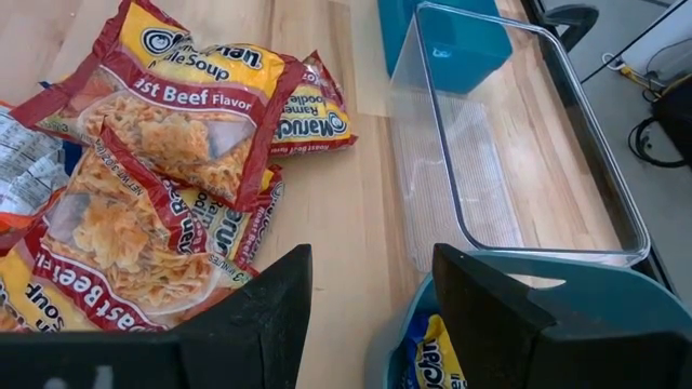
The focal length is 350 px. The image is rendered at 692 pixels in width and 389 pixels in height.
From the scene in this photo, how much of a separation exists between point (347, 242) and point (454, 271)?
0.220 meters

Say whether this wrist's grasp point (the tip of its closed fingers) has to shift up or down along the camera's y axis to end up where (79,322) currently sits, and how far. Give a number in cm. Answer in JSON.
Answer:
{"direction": "down", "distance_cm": 4.1}

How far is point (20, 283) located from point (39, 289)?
0.044ft

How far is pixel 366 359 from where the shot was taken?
0.880ft

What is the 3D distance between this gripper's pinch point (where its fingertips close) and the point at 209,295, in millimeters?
106

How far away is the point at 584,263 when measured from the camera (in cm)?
20.7

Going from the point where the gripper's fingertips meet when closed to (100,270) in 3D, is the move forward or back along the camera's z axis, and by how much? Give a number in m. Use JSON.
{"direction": "forward", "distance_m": 0.054}

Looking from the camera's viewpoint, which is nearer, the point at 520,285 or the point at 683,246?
the point at 520,285

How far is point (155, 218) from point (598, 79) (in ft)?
8.334

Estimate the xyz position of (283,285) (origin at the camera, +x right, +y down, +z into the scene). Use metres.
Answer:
(-0.013, 0.019, 0.075)

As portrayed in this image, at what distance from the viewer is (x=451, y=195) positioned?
22.4cm

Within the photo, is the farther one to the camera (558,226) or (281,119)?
(558,226)

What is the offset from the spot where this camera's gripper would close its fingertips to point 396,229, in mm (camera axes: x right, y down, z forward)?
(38, 12, 214)

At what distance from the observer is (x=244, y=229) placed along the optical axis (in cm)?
25.2

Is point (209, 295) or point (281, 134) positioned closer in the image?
point (209, 295)

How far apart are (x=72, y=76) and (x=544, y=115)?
1.614 feet

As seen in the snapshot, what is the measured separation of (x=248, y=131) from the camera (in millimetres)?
232

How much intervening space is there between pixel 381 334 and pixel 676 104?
2398mm

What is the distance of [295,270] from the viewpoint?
0.275 ft

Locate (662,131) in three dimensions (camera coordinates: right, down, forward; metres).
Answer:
(1.762, -0.360, 1.913)

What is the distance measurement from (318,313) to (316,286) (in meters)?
0.021

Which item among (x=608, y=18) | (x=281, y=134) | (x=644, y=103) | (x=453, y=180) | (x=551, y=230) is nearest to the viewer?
(x=453, y=180)

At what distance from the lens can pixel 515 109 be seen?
43.7 centimetres

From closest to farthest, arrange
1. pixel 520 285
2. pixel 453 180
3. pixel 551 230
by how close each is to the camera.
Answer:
pixel 520 285 < pixel 453 180 < pixel 551 230

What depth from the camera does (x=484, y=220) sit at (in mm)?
350

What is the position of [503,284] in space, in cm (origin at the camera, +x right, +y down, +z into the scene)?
(3.4, 1.9, 7.5)

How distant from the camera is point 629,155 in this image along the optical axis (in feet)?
5.842
